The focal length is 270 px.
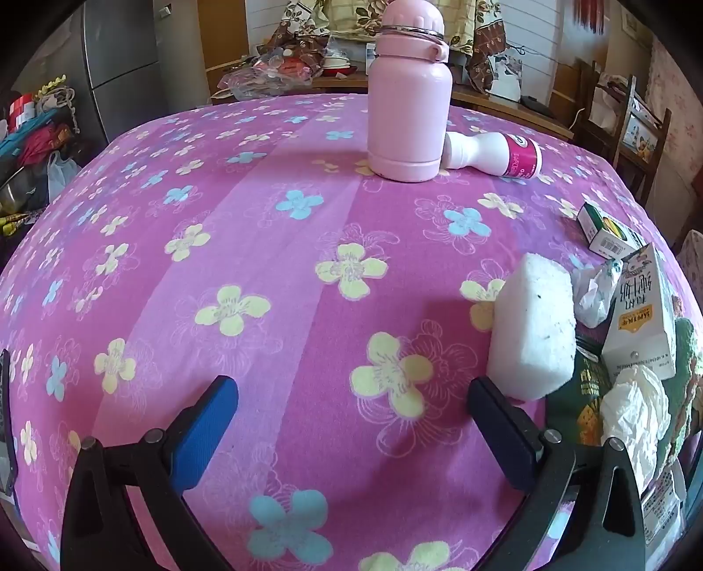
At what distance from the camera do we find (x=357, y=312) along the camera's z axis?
13.7cm

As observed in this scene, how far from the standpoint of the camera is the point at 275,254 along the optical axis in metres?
0.163

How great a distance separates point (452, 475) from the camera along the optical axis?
0.291 ft

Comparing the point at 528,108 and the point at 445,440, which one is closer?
the point at 445,440

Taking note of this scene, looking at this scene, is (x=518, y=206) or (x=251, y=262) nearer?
(x=251, y=262)

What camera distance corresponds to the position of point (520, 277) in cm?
10.2

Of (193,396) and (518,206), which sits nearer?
(193,396)

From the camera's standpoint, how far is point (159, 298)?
5.67 inches

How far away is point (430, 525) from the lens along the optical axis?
76 mm

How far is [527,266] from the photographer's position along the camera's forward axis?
0.102 meters

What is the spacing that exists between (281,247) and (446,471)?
0.155m

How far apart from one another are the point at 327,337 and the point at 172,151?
0.434 m

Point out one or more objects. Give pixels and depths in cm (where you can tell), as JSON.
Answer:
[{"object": "small green-and-white box", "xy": [609, 235]}, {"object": "white foam block", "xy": [534, 327], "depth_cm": 8.5}, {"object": "upright milk carton", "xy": [644, 316]}]

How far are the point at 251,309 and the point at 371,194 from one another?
0.131 meters

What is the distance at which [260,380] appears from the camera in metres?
0.116

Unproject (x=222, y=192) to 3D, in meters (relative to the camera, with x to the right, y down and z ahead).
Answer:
(-0.119, -0.101, 0.215)

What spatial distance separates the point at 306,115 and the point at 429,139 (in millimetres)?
281

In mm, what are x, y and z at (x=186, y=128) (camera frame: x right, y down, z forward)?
(-354, -373, 410)
